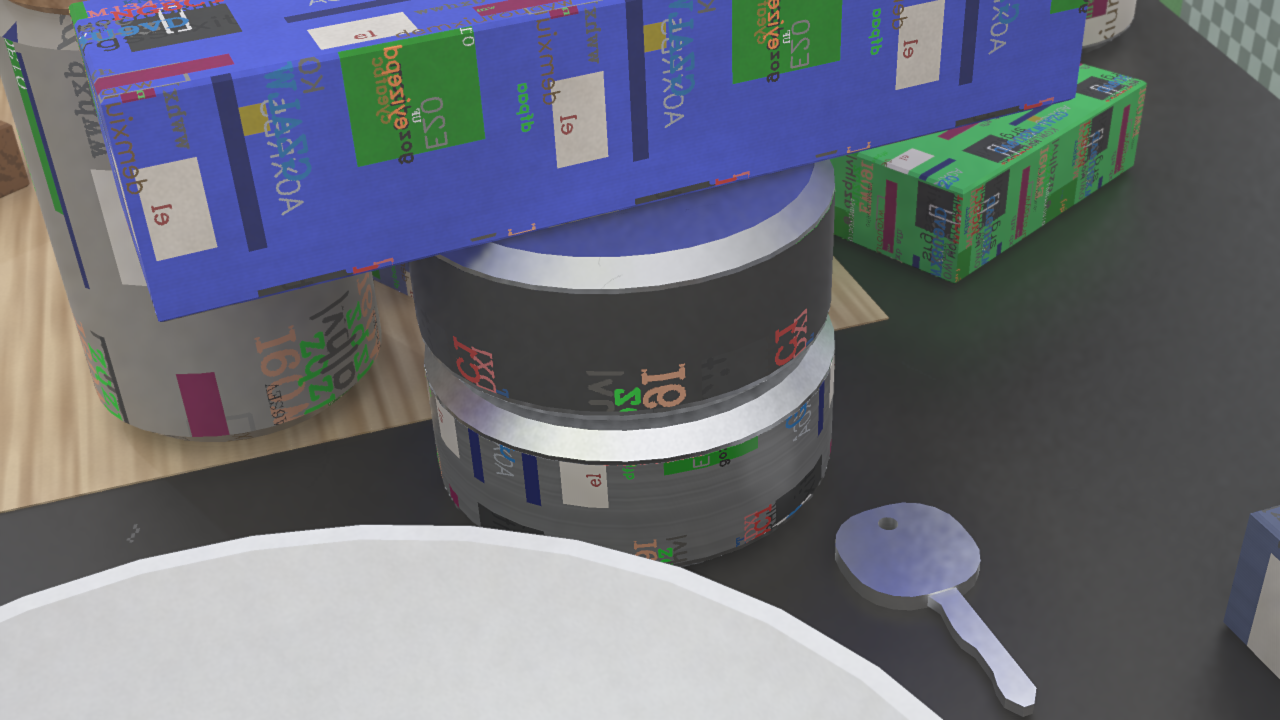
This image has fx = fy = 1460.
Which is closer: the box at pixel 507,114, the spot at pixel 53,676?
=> The spot at pixel 53,676
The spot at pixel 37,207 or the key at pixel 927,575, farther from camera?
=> The spot at pixel 37,207
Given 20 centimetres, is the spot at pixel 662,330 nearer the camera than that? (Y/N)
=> N
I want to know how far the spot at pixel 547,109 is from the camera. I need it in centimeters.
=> 25 centimetres
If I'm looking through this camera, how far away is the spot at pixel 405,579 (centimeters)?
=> 20 centimetres
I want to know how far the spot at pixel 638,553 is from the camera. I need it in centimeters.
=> 28 centimetres
